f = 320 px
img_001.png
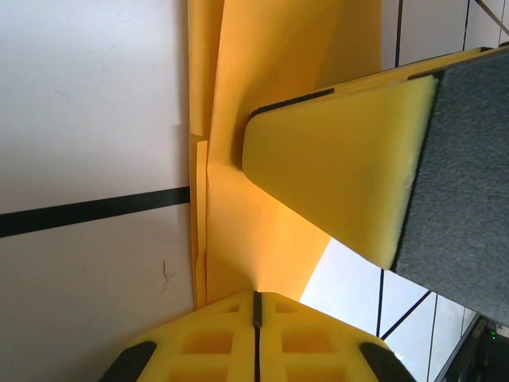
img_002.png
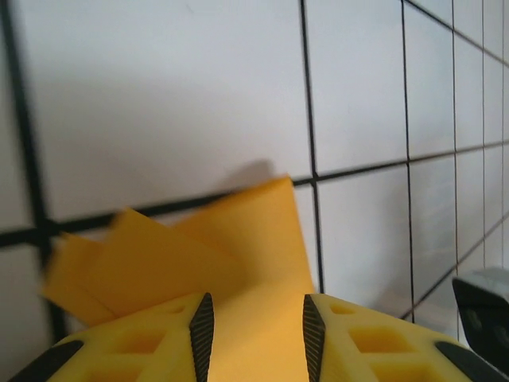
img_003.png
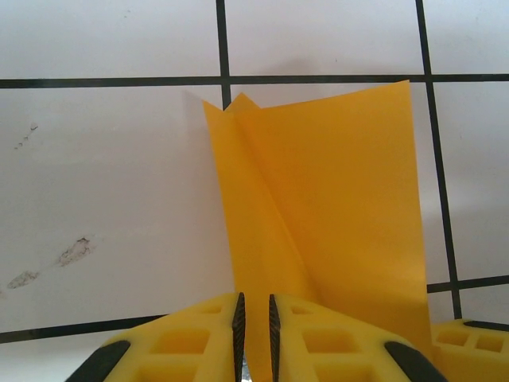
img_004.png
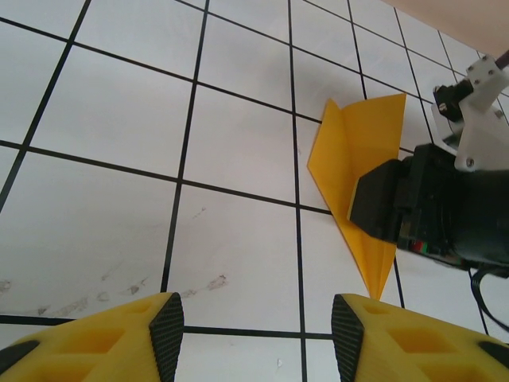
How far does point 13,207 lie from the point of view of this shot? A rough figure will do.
About 18 cm
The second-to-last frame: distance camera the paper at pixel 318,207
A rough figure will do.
About 14 cm
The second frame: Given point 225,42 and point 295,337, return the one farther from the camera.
Point 295,337
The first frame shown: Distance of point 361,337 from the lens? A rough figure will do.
About 7 cm
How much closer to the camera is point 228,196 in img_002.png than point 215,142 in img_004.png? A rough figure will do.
15 cm
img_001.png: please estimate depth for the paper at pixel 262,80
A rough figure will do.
About 8 cm
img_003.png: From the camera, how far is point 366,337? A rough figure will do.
About 6 cm
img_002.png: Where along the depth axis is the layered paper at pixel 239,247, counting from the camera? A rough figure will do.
About 10 cm
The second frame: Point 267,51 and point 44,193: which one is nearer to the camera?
Point 44,193
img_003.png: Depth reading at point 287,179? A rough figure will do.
About 14 cm
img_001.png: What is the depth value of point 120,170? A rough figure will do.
About 6 cm
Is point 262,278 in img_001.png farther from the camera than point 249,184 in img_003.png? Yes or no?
No
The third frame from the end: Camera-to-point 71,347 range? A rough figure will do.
About 6 cm
